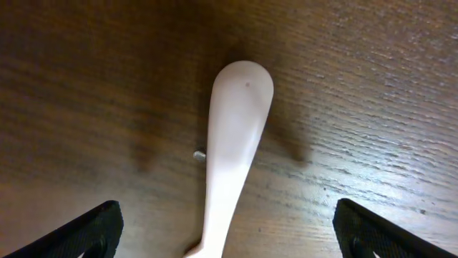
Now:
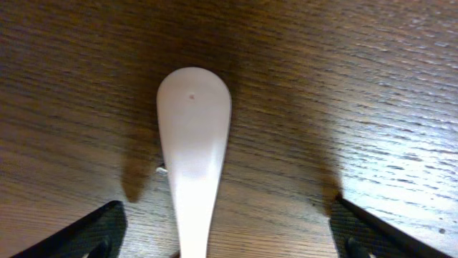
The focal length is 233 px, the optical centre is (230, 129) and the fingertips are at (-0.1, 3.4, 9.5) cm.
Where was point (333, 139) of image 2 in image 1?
[346, 129]
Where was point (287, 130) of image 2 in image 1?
[311, 119]
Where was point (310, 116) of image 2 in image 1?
[331, 108]
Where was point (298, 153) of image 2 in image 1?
[316, 140]
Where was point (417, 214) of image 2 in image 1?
[405, 197]
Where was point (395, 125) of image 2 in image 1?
[393, 118]
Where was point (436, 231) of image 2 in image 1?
[419, 212]
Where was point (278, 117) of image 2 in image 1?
[306, 107]
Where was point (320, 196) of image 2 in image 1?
[331, 180]
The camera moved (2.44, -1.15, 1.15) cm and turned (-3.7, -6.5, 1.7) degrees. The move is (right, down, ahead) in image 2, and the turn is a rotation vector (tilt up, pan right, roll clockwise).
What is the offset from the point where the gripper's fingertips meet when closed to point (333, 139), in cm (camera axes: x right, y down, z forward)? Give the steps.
Same point in image 1: (346, 129)
Lens distortion: small
Without the rotation = (346, 129) rotated by (3.7, 6.5, -1.7) degrees = (381, 109)
Shift in x = 381 − 333 = 48 px
Pixels from centre = 381 − 230 = 151 px
Depth = (focal length × move right − pixels from centre × move ahead) ÷ shift = (233 × 2.44 − 151 × 1.15) ÷ 48 = (568.52 − 173.65) ÷ 48 = 394.87 ÷ 48 = 8.2 cm
Right of the camera = (x − centre x) × depth ÷ focal length = (333 − 230) × 8.2 ÷ 233 = 3.6 cm
Down from the camera = (y − centre y) × depth ÷ focal length = (139 − 129) × 8.2 ÷ 233 = 0.4 cm
Offset = (right, down, depth) − fingertips = (3.6, 0.4, 8.2) − (-0.1, 3.4, 9.5) = (3.7, -3.0, -1.3) cm
Would closing now pinch that exact spot? no
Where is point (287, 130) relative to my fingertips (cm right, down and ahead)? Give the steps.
Same point in image 1: (311, 119)
Lens distortion: small
Without the rotation = (311, 119) rotated by (3.7, 6.5, -1.7) degrees = (342, 100)
Shift in x = 342 − 287 = 55 px
Pixels from centre = 342 − 230 = 112 px
Depth = (focal length × move right − pixels from centre × move ahead) ÷ shift = (233 × 2.44 − 112 × 1.15) ÷ 55 = (568.52 − 128.8) ÷ 55 = 439.72 ÷ 55 = 8.0 cm
Right of the camera = (x − centre x) × depth ÷ focal length = (287 − 230) × 8.0 ÷ 233 = 2.0 cm
Down from the camera = (y − centre y) × depth ÷ focal length = (130 − 129) × 8.0 ÷ 233 = 0.0 cm
Offset = (right, down, depth) − fingertips = (2.0, 0.0, 8.0) − (-0.1, 3.4, 9.5) = (2.1, -3.4, -1.5) cm
Would closing now pinch that exact spot? no
